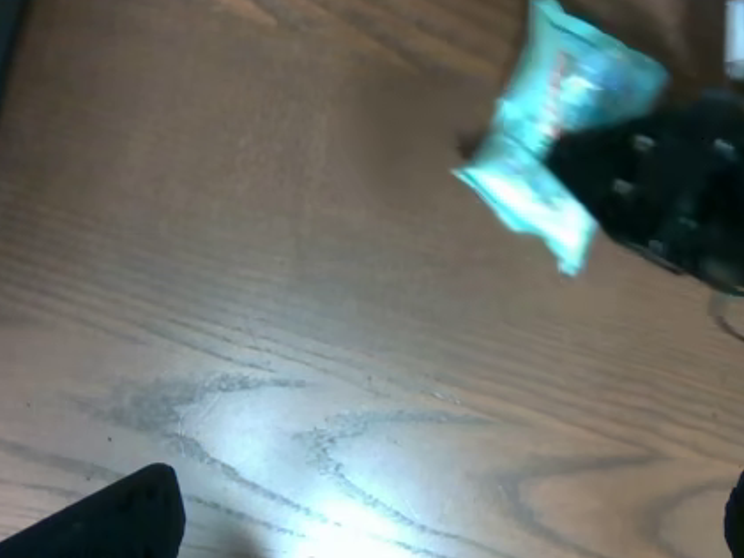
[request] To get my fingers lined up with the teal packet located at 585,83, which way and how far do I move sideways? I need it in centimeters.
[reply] 6.8 right
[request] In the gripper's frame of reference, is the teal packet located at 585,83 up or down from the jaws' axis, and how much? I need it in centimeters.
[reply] 4.2 up
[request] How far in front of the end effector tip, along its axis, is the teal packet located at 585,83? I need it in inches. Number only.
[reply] 9.2
